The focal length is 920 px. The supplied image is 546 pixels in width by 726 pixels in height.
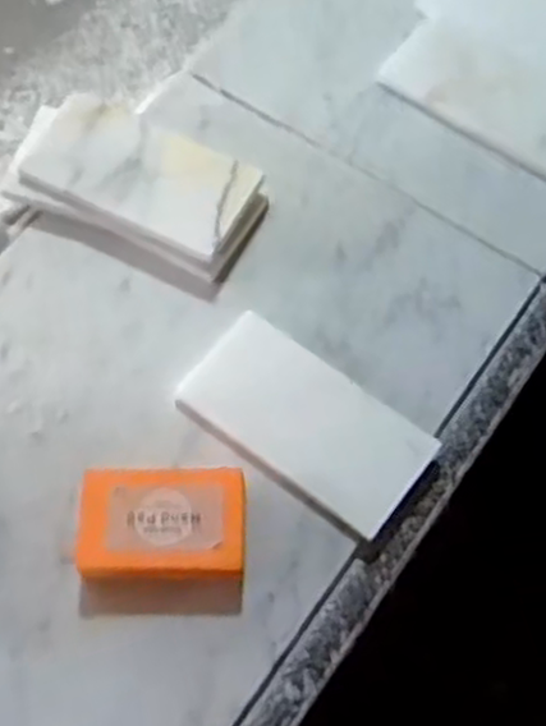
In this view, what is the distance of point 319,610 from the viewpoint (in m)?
0.528

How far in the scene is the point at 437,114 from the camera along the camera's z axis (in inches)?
26.62

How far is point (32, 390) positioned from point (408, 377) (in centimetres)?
23.7

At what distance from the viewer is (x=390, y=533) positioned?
0.550 m

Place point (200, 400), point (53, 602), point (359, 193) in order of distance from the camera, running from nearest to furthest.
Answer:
point (53, 602) < point (200, 400) < point (359, 193)

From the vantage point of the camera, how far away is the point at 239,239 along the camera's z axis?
0.618 metres

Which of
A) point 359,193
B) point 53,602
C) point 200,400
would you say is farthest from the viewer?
point 359,193

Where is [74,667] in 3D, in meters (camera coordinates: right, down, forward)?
(-0.111, 0.170, 0.507)

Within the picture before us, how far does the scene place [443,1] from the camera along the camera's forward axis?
0.720m

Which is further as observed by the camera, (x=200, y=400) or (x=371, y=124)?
(x=371, y=124)

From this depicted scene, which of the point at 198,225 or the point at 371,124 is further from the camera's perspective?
the point at 371,124

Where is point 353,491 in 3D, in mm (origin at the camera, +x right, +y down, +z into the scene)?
(48, 77, 549)

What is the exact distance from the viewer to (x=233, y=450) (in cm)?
56.1

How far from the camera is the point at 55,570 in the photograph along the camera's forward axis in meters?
0.528

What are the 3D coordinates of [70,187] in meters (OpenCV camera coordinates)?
(-0.134, -0.116, 0.610)

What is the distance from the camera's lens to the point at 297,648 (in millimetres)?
521

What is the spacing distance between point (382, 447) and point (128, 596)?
0.569 ft

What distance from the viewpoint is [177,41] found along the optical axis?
71.9 cm

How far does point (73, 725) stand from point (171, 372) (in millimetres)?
216

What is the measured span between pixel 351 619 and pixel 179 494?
0.414ft

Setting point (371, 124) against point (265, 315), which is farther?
point (371, 124)

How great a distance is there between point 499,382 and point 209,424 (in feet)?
0.620

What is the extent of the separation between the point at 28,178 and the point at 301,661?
357 millimetres
